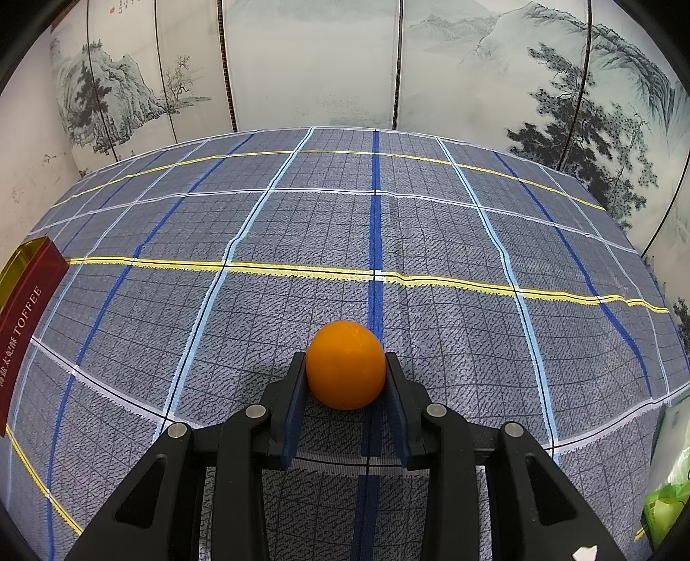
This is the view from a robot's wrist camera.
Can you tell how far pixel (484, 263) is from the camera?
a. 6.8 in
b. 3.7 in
a. 6.8 in

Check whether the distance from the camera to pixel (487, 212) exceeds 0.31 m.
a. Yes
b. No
b. No

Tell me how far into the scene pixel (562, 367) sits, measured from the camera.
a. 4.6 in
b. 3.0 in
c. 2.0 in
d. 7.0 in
a. 4.6 in

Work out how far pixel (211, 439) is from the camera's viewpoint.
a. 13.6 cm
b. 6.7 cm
b. 6.7 cm

